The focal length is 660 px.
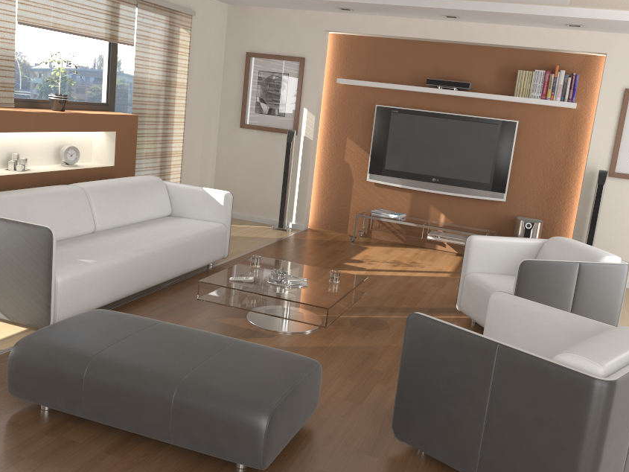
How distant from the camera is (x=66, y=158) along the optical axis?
5712mm

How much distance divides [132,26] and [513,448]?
5.14 metres

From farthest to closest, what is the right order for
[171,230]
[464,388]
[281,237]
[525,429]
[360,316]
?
[281,237] → [171,230] → [360,316] → [464,388] → [525,429]

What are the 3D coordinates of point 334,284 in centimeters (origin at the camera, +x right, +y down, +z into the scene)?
(14, 33, 458)

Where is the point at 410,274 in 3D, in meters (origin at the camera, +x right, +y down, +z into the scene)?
(0.92, 0.37, 6.31)

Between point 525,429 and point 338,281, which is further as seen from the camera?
point 338,281

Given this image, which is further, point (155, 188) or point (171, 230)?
point (155, 188)

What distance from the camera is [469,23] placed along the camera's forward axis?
6.87 meters

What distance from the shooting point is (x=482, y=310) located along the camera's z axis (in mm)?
4713

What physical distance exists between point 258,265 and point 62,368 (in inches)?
80.6

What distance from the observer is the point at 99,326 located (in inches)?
127

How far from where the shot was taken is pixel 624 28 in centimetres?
610

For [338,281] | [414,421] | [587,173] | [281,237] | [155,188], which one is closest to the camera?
[414,421]

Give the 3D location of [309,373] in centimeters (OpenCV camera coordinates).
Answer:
(-2, 62, 300)

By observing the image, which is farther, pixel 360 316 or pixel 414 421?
pixel 360 316

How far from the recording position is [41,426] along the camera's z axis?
2936 millimetres

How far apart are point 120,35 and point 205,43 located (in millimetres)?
1561

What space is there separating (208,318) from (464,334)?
7.33 feet

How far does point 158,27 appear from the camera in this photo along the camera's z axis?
6.53m

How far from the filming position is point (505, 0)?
5.39 metres

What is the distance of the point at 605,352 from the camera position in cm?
252

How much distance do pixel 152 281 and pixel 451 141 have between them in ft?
12.8

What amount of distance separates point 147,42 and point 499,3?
335 centimetres
